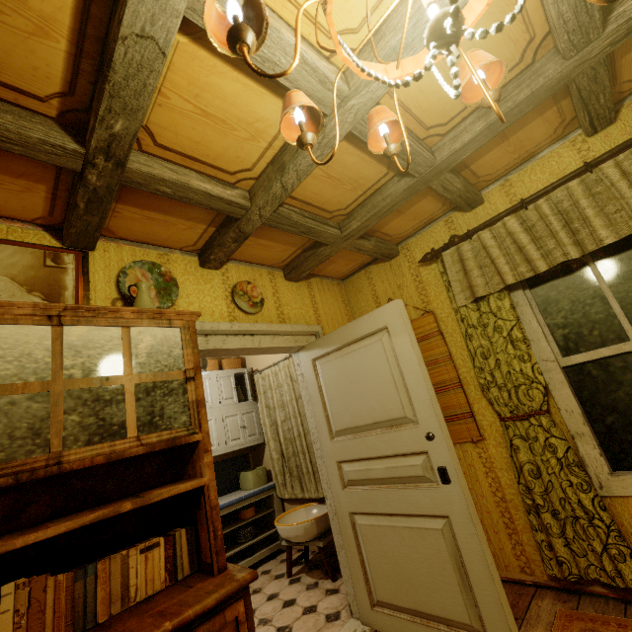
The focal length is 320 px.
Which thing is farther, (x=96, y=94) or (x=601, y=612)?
(x=601, y=612)

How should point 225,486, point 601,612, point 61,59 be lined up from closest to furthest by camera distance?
point 61,59 → point 601,612 → point 225,486

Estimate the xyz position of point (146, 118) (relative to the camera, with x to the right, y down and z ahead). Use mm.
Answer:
(-767, -896, 1431)

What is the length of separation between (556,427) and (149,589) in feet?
8.22

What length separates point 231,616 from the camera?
48.3 inches

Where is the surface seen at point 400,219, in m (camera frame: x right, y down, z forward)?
(0.74, -0.85, 2.77)

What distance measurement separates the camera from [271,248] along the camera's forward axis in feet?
8.87

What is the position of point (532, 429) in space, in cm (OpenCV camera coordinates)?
(153, 80, 223)

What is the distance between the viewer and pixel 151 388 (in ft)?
4.91

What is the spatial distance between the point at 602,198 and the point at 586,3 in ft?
3.56

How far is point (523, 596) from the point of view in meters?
2.20

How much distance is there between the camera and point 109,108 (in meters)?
1.24

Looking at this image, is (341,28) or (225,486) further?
(225,486)

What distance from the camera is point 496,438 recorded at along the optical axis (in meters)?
2.48

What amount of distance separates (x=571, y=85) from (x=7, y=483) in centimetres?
316

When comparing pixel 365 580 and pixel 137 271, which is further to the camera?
pixel 365 580

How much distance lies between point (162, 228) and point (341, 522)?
2.55 meters

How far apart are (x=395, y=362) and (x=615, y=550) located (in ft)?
5.50

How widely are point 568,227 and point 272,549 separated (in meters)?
4.56

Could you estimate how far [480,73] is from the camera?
1095 millimetres

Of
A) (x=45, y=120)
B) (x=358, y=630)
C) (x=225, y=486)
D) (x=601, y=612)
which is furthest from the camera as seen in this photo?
(x=225, y=486)

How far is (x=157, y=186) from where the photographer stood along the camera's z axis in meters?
1.66

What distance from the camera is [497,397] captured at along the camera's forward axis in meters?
2.38
